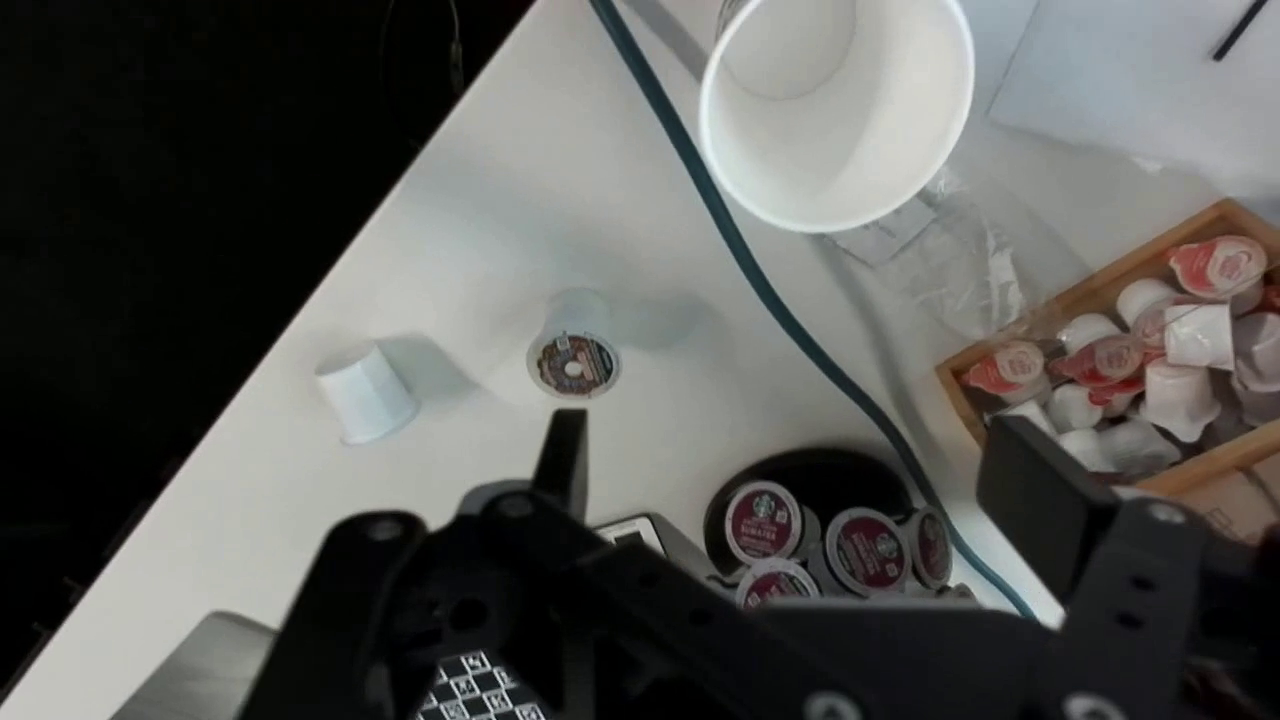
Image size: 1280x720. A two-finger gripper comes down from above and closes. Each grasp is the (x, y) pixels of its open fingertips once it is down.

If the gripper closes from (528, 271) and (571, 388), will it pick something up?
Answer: Yes

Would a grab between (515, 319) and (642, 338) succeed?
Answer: Yes

